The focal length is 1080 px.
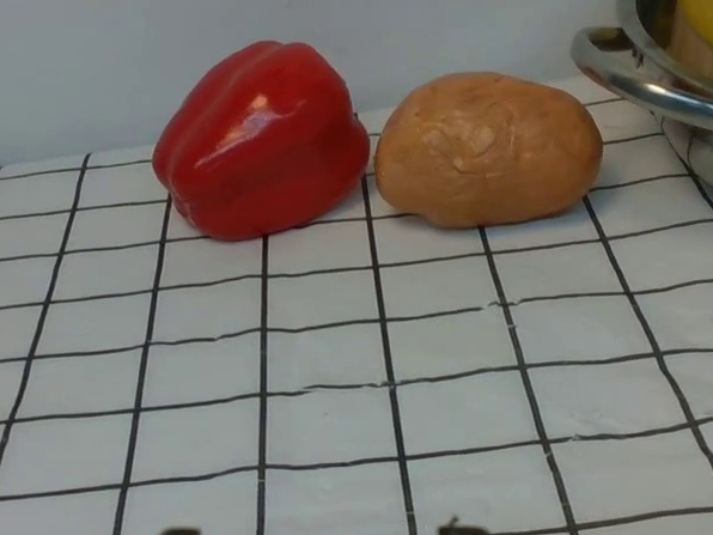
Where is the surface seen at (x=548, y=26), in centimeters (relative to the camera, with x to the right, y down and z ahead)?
(9.8, -12.3, 57.4)

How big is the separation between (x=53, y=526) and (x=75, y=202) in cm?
21.7

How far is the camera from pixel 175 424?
0.376 m

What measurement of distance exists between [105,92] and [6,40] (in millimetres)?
54

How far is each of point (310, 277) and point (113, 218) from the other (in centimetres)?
11.3

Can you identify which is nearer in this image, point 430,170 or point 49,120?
point 430,170

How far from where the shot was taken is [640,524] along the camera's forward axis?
320mm

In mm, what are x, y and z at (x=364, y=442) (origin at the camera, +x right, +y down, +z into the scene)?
(3, 59, 360)

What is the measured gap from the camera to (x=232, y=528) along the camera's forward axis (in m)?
0.332

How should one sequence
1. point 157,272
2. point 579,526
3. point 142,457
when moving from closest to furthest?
point 579,526 → point 142,457 → point 157,272

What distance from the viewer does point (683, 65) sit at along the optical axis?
45.0 cm

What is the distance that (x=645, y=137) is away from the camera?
0.524 metres

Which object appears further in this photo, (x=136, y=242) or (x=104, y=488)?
(x=136, y=242)

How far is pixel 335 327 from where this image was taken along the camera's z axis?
0.415 meters

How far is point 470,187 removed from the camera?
1.429ft

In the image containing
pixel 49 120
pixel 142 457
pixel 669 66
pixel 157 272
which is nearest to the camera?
pixel 142 457

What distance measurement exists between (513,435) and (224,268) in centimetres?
15.8

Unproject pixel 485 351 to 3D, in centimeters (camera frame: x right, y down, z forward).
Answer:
(4.7, 3.1, 39.6)

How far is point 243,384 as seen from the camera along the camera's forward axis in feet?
1.281

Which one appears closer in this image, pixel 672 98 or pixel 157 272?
pixel 672 98

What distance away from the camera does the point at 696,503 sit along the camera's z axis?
1.070 ft

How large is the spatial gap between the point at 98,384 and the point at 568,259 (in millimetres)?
193

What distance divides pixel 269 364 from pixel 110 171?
189 mm
